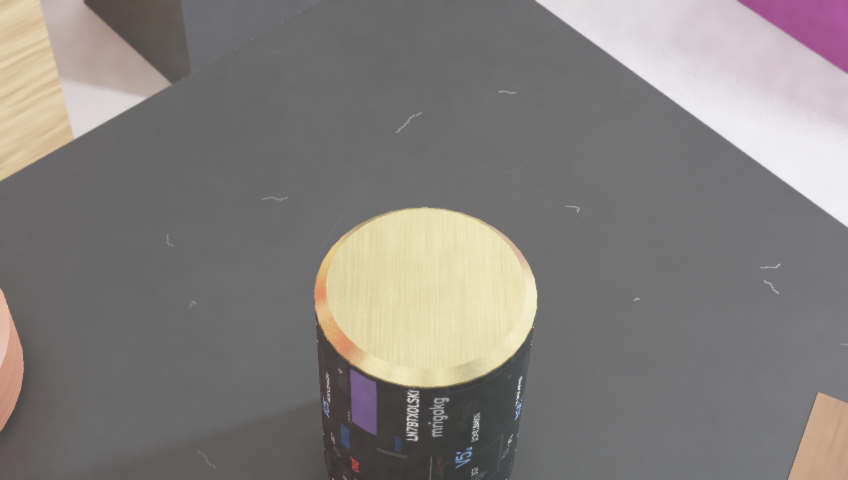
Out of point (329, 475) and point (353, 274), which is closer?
point (353, 274)

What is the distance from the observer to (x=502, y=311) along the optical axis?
1.489 ft

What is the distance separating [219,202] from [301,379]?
102 mm

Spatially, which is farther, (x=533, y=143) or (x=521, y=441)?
(x=533, y=143)

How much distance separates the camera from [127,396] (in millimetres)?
559

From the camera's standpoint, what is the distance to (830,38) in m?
1.88

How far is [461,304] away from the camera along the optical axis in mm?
455

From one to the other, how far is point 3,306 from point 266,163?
14.5 centimetres

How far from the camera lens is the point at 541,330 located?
0.58m

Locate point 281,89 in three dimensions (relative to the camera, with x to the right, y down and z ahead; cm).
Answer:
(-6.8, -7.2, 66.9)

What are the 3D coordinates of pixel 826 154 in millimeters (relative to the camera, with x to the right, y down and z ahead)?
(522, -111, 1806)

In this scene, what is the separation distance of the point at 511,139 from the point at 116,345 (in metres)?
0.21

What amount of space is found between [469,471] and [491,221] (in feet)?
0.52

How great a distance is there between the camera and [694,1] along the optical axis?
198.6 centimetres

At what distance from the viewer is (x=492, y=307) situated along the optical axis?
0.46 m

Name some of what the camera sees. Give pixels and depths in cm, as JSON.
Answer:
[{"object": "can", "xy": [423, 348], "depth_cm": 44.4}]

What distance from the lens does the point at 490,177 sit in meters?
0.64

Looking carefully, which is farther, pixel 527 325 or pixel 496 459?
pixel 496 459
